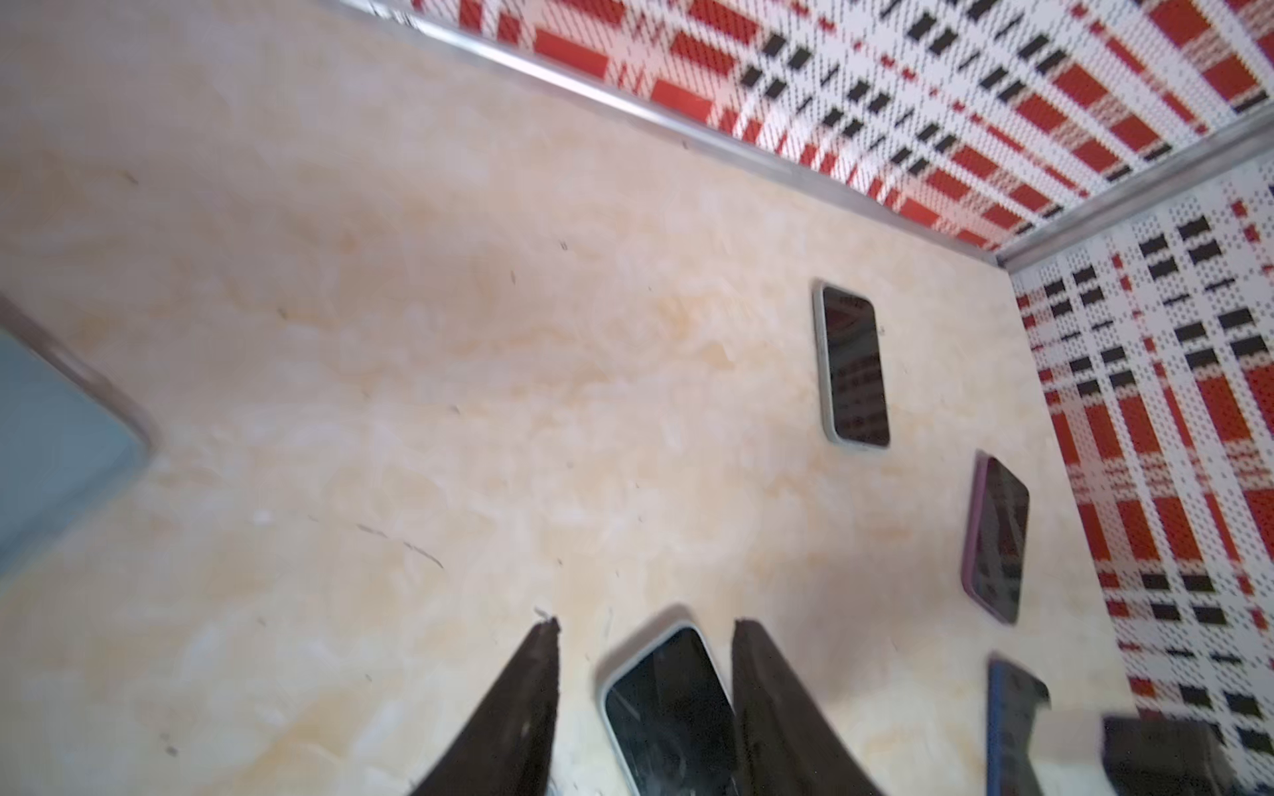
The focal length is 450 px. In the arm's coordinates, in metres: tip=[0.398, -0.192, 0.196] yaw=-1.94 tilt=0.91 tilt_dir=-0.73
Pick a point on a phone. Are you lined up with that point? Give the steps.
Phone: at (851, 379)
Where the gripper would land if lowered vertically: (501, 606)
Gap right in the image ≈ 0.289 m
Gap up in the image ≈ 0.172 m
Image right, in the arm's axes = (cos(yaw), sin(yaw)) = (cos(-1.94), sin(-1.94)) = (-0.361, -0.933)
Image up, in the arm's axes = (-sin(yaw), cos(yaw)) = (0.933, -0.361)
Move = gap right · image right + gap up · image up = 0.289 · (-0.361, -0.933) + 0.172 · (0.933, -0.361) = (0.056, -0.332) m
Target = tip + move = (0.398, -0.192) + (0.056, -0.332) = (0.454, -0.524) m
Distance to move = √(0.056² + (-0.332)²) = 0.337 m
Lined up (within 0.02 m)? 0.337 ≥ 0.02, so no
